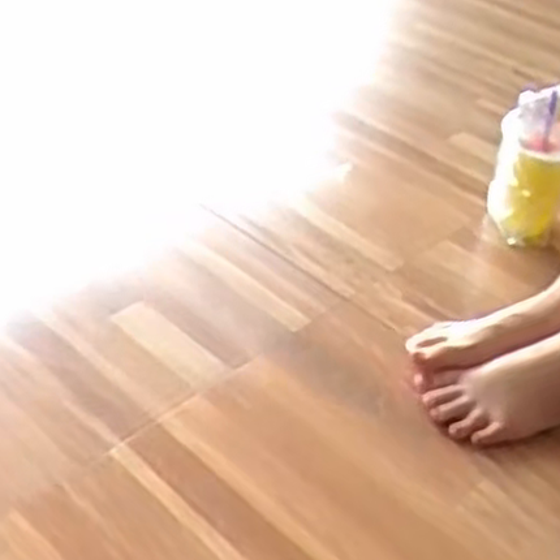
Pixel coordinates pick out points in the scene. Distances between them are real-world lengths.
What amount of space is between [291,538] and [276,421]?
130mm

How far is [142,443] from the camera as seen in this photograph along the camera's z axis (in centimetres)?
84.9

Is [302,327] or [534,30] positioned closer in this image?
[302,327]

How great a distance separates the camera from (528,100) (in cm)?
102.0

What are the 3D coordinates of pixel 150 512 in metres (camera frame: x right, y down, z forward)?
(-0.109, 0.195, 0.791)

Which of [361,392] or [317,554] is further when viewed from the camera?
[361,392]

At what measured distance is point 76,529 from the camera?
2.545 ft

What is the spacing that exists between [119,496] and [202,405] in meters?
0.132

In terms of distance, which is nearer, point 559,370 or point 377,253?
point 559,370

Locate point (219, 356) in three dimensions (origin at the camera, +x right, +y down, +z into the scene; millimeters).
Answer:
(-62, 78, 950)

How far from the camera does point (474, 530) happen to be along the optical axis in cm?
79.7

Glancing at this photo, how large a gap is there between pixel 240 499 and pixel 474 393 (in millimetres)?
244

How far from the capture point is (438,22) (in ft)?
5.128

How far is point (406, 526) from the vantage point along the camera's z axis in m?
0.798

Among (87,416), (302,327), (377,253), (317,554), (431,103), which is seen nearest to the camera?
(317,554)

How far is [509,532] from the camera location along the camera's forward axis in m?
0.799

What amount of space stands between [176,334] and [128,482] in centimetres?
20.0

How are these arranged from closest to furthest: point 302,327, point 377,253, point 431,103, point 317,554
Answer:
point 317,554 < point 302,327 < point 377,253 < point 431,103

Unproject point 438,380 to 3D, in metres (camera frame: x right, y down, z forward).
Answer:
(0.152, 0.097, 0.900)

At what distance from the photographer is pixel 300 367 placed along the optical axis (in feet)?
3.050

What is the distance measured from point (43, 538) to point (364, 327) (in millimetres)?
382

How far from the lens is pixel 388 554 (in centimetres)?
77.8

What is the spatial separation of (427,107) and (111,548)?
0.948 m
